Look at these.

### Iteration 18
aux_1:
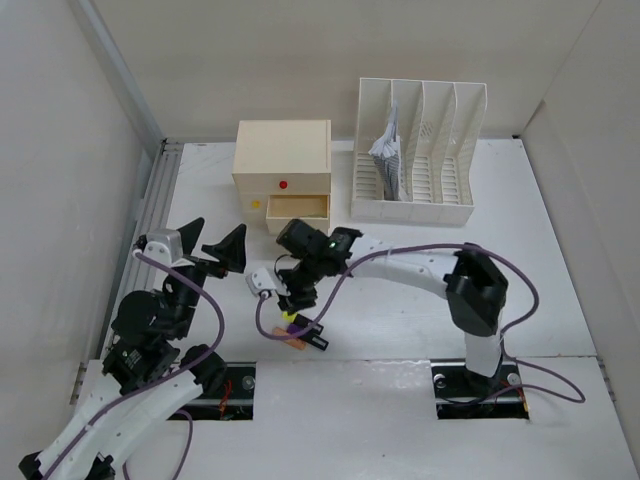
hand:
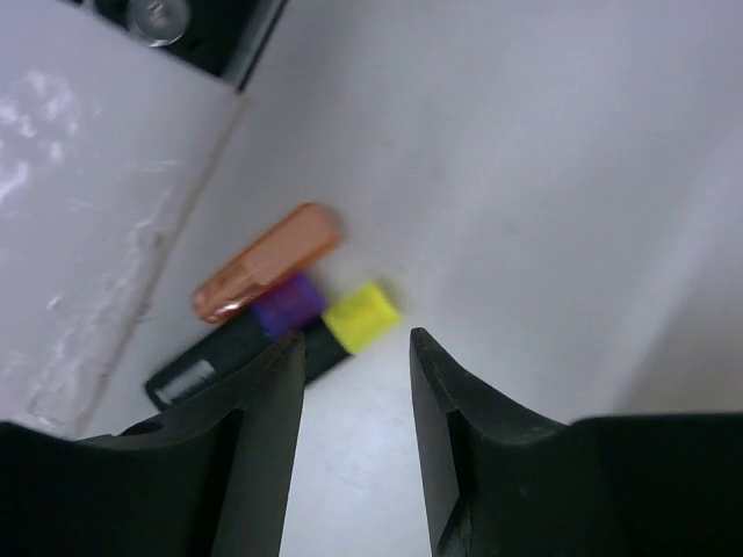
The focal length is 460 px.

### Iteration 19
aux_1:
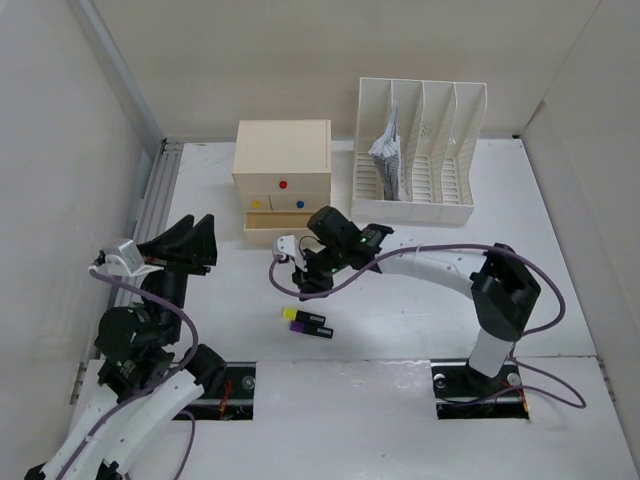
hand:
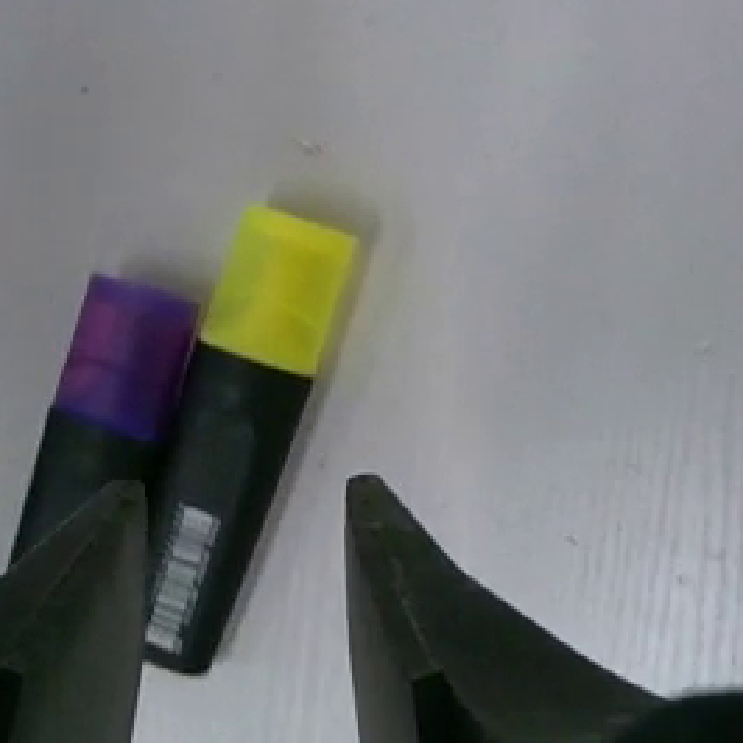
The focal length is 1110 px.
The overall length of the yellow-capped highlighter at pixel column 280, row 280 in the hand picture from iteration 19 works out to 4.0in.
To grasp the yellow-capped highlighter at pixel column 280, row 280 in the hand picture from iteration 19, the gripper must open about 1.0in.
